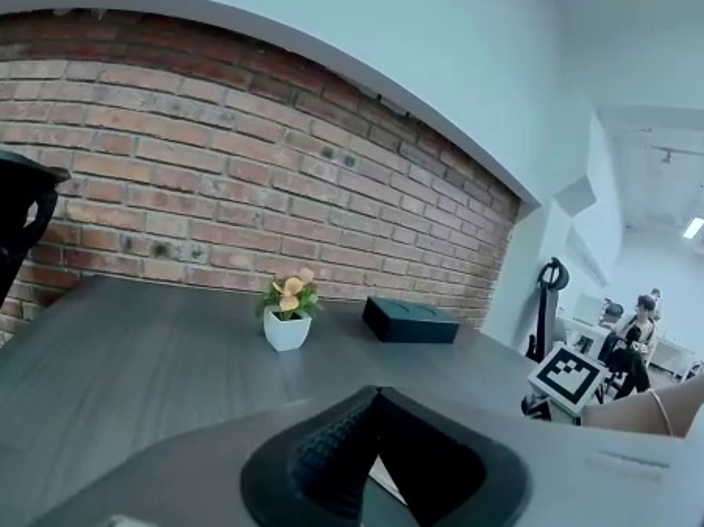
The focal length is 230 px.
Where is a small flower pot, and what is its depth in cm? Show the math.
Position in the image: (288, 336)
Endpoints: (264, 327), (307, 336)
Size in the image = √((307 − 264)² + (336 − 327)²) = 44 px
Actual size ≈ 8.0 cm
Depth = focal length × actual size ÷ size in the image = 230 × 8.0 ÷ 44 = 41.8 cm
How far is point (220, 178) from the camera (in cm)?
50.2
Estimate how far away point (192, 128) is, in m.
0.427
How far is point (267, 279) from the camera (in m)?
0.640
